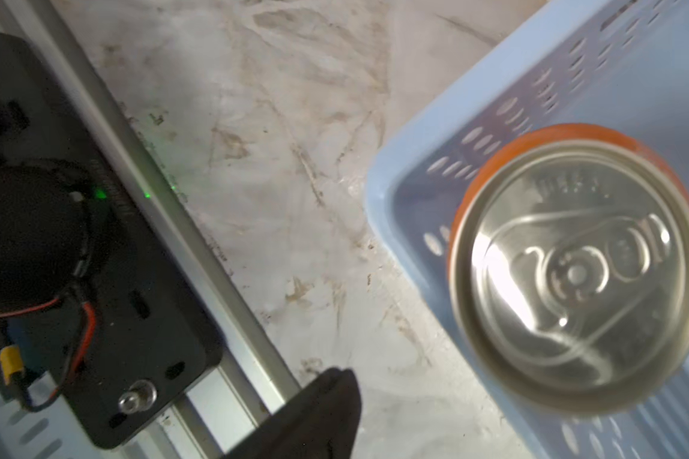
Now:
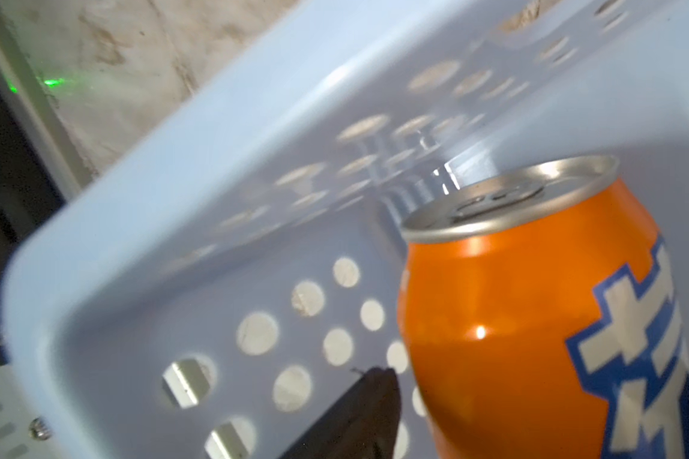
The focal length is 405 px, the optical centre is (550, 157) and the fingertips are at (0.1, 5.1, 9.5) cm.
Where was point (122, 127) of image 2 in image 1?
[244, 204]
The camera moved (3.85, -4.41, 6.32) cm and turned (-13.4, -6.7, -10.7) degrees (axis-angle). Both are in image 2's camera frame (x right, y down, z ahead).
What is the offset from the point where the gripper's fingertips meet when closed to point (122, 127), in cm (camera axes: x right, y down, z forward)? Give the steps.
Same point in image 1: (244, 204)
Lens distortion: small
With the camera's turn undone = (244, 204) rotated by (13.4, 6.7, 10.7) degrees = (314, 59)
Disparity in x = 314 − 122 = 192 px
Pixels from centre = 314 − 550 = -236 px
Depth = (focal length × move right − pixels from centre × move ahead) ÷ disparity = (405 × 3.85 − (-236) × 6.32) ÷ 192 = (1559.25 − (-1491.52)) ÷ 192 = 3050.77 ÷ 192 = 15.9 cm
Right of the camera = (x − centre x) × depth ÷ focal length = (122 − 550) × 15.9 ÷ 405 = -16.8 cm
Down from the camera = (y − centre y) × depth ÷ focal length = (127 − 157) × 15.9 ÷ 405 = -1.2 cm
Offset = (right, down, depth) − fingertips = (-16.8, -1.2, 15.9) − (0.1, 5.1, 9.5) = (-16.9, -6.3, 6.4) cm
Between the fingers? no
